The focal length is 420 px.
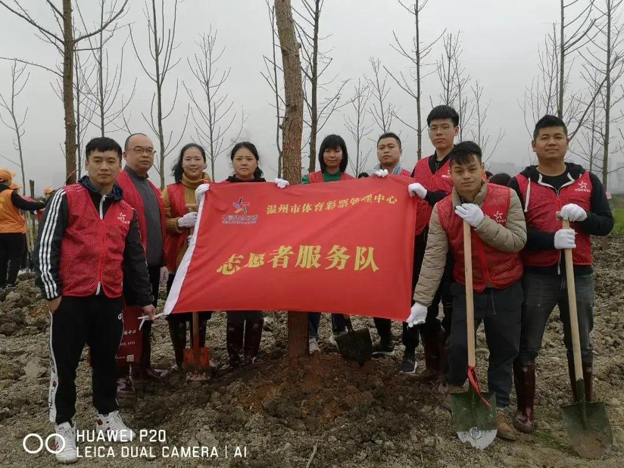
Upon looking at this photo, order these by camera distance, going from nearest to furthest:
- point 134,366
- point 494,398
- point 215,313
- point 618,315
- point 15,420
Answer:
point 494,398 → point 15,420 → point 134,366 → point 618,315 → point 215,313

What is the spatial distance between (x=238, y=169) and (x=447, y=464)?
9.53 feet

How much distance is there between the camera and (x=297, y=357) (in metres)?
3.76

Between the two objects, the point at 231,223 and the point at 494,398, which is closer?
the point at 494,398

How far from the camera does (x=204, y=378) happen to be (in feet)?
12.4

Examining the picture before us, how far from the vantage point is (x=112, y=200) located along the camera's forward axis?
3012 millimetres

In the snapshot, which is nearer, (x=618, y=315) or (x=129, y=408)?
(x=129, y=408)

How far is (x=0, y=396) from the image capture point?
12.1ft

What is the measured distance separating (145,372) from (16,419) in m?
1.02

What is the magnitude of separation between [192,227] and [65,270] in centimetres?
133

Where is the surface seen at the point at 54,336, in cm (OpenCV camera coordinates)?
(-169, 67, 275)

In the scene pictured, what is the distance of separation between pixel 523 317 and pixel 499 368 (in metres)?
0.42

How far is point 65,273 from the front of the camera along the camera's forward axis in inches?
109

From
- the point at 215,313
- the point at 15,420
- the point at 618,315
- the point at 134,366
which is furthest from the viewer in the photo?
the point at 215,313

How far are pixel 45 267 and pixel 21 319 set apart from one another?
14.2 feet

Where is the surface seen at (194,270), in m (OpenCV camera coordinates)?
(-1.01, 0.31, 3.58)

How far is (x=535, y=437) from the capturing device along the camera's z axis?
3.02 metres

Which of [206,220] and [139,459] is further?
[206,220]

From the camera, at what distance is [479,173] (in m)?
2.96

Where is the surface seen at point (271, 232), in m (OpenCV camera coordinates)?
(-0.35, -0.01, 3.62)

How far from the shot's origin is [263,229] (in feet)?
12.0

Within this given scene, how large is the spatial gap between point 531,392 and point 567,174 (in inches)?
64.4

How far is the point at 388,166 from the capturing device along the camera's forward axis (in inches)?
161
